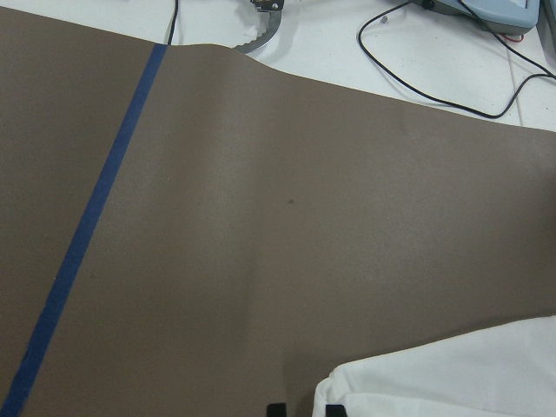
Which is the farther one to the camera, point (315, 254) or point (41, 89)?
point (41, 89)

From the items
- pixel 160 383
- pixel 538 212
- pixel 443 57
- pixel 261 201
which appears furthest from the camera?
pixel 443 57

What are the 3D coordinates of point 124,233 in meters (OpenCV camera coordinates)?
(-0.093, 0.014, 0.245)

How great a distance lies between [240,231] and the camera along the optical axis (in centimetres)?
25.8

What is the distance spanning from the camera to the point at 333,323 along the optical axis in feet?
0.792

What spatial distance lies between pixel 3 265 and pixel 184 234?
0.327ft

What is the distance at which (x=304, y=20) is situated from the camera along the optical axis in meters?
0.523

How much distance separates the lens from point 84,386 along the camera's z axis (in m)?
0.205

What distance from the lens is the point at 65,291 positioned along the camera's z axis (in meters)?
0.224

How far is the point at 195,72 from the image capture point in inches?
12.28

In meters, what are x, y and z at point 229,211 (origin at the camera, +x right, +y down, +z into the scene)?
(-0.032, 0.000, 0.264)

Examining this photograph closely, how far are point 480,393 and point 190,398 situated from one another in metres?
0.167

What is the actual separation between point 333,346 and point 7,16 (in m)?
0.337

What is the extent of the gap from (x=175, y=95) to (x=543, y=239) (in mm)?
291

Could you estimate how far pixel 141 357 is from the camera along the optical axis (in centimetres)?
21.5

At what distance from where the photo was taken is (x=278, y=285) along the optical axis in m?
0.247

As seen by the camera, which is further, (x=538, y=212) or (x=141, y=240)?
(x=538, y=212)

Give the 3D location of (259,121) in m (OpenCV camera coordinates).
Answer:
(-0.014, -0.067, 0.301)

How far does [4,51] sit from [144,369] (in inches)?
9.79

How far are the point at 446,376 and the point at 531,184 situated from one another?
6.92 inches

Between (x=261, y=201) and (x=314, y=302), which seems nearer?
(x=314, y=302)

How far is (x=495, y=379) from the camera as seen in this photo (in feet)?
0.795

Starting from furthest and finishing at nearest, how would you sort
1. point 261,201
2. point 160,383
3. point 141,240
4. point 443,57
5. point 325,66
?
point 443,57 → point 325,66 → point 261,201 → point 141,240 → point 160,383
